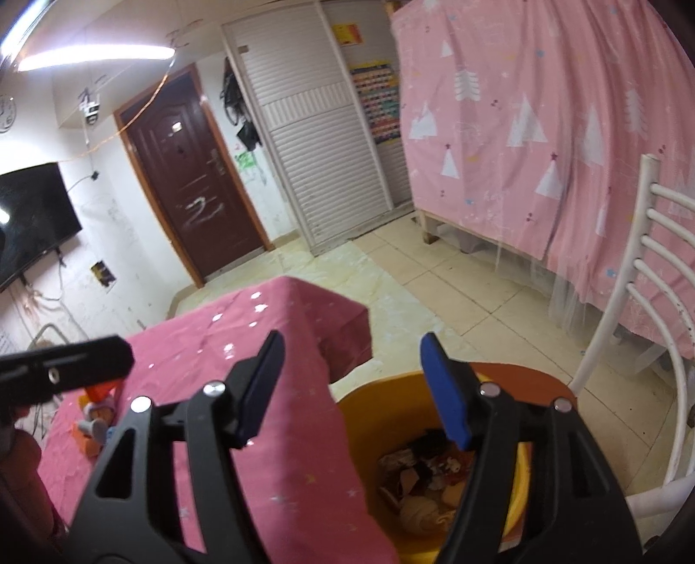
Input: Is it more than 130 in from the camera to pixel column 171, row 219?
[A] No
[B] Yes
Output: [A] No
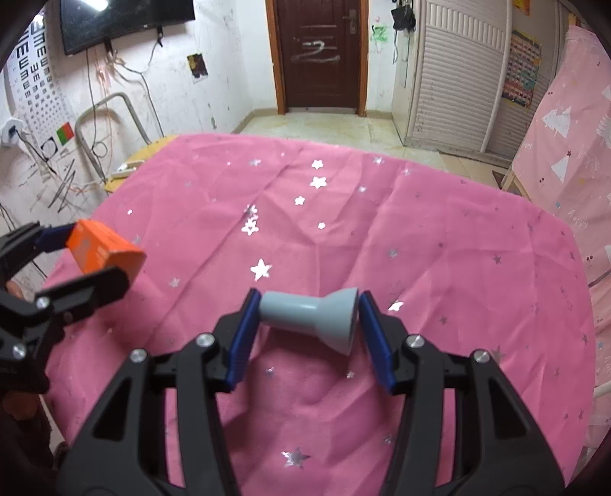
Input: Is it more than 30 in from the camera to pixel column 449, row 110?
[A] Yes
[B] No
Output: [A] Yes
